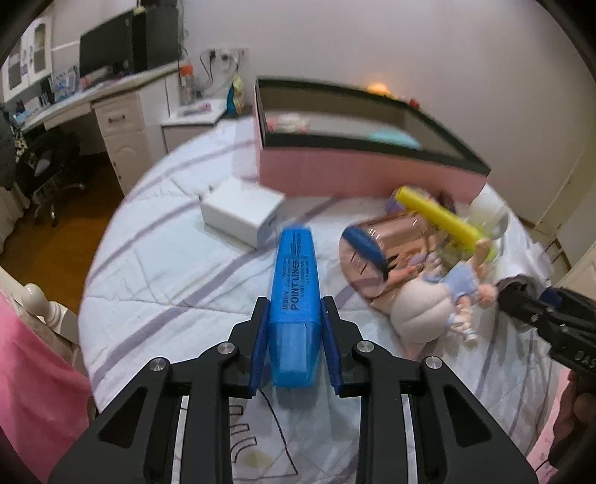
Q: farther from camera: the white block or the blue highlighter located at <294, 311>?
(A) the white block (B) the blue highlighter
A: A
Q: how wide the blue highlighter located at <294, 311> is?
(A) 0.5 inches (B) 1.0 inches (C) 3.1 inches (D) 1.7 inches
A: B
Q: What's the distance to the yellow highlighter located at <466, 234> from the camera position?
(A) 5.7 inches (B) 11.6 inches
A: A
